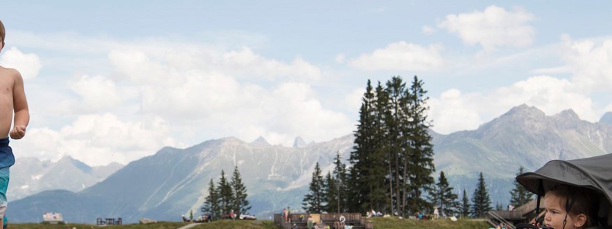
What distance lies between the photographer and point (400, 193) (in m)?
79.4

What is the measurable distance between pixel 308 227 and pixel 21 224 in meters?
27.2

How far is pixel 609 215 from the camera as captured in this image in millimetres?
5089

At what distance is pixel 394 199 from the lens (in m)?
80.1

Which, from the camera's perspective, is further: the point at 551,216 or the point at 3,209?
the point at 3,209

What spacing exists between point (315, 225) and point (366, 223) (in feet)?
14.2

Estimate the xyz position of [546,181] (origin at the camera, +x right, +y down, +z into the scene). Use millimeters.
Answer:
(1728, 486, 5357)

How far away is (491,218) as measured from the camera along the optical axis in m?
68.8

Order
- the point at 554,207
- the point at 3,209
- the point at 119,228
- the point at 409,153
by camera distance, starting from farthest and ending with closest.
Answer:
the point at 409,153 > the point at 119,228 > the point at 3,209 > the point at 554,207

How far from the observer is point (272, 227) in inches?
2530

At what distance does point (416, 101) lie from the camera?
7918 centimetres

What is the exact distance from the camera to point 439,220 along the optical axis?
68.3 metres

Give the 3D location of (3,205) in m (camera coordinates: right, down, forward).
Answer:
(-3.16, 0.95, 7.37)

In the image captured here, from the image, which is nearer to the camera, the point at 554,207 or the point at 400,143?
the point at 554,207

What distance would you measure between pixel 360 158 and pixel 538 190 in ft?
245

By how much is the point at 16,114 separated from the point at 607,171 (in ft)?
19.2

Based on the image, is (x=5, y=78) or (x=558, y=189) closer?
(x=558, y=189)

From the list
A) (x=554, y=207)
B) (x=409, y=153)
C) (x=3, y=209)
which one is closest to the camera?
(x=554, y=207)

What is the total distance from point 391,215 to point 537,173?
68.0 meters

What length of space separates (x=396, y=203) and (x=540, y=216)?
24994 millimetres

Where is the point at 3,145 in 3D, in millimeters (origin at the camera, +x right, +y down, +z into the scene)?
(-3184, 327, 7470)

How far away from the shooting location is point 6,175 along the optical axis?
732 centimetres

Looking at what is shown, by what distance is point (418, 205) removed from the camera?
249 feet
